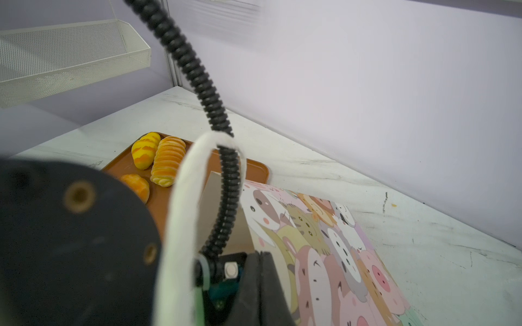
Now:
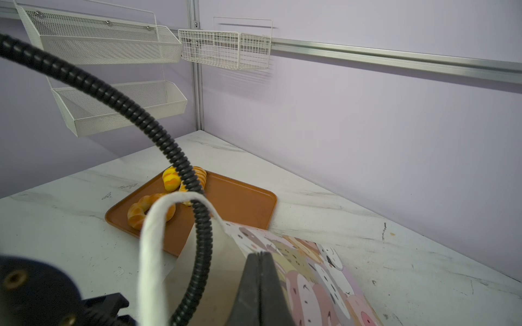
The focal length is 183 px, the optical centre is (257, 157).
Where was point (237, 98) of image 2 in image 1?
[217, 43]
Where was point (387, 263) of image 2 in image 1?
[387, 239]
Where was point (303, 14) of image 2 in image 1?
out of view
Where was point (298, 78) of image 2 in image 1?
[295, 12]
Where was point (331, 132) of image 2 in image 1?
[334, 89]
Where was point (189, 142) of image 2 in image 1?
[165, 102]
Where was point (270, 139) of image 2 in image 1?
[260, 97]
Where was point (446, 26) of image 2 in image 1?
out of view
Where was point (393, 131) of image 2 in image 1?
[413, 88]
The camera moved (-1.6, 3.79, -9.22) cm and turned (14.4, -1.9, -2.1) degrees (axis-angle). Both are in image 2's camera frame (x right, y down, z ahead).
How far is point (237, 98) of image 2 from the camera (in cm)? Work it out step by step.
Same point in image 1: (217, 43)
Lens distortion: small, but non-square pixels can throw off triangulation
Estimated depth ≈ 76.1 cm
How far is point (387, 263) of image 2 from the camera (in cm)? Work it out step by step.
Same point in image 1: (387, 239)
Lens distortion: small, but non-square pixels can throw off triangulation
Estimated depth ≈ 41.9 cm
